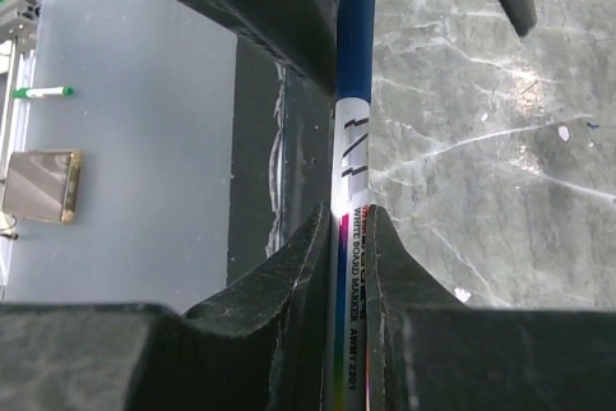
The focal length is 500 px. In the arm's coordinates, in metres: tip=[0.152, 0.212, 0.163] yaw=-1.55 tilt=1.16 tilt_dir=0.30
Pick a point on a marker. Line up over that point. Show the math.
Marker: pixel (344, 370)
Spot straight below the gripper: (509, 240)
Error right in the picture ~ 0.015 m (as if seen from straight overhead; perspective puts the point's pixel left of the landing spot)
Error up in the picture ~ -0.036 m
Picture right, in the arm's axes = (cos(yaw), sin(yaw)) = (cos(-1.55), sin(-1.55)) = (0.021, -1.000)
Picture up, in the arm's axes = (-sin(yaw), cos(yaw)) = (1.000, 0.021)
Move = error right * picture right + error up * picture up = 0.015 * (0.021, -1.000) + (-0.036) * (1.000, 0.021) = (-0.036, -0.016) m
Goal = tip + move = (0.152, 0.212) + (-0.036, -0.016) = (0.116, 0.196) m
Length of the move = sqrt((-0.036)**2 + (-0.016)**2) = 0.039 m
Lined up before moving (within 0.02 m)? 0.039 >= 0.02, so no
